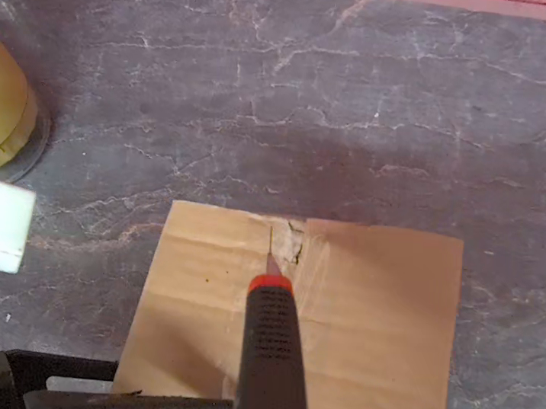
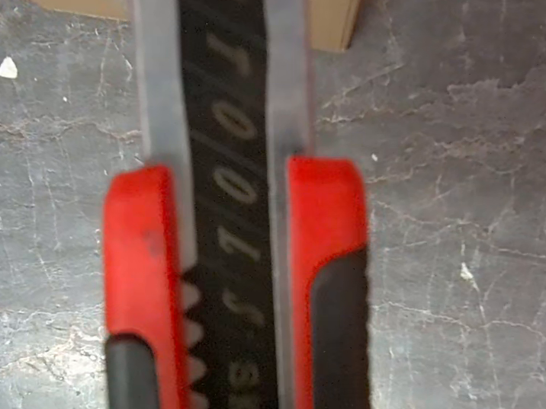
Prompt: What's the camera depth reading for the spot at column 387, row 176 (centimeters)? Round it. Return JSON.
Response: {"result_cm": 23}

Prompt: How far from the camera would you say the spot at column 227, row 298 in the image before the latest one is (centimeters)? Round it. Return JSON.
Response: {"result_cm": 21}

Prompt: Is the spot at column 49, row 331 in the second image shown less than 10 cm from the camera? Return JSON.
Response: {"result": false}

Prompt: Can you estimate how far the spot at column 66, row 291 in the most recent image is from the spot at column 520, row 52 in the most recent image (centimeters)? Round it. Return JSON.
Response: {"result_cm": 22}

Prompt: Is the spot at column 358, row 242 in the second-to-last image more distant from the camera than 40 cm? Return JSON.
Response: {"result": false}

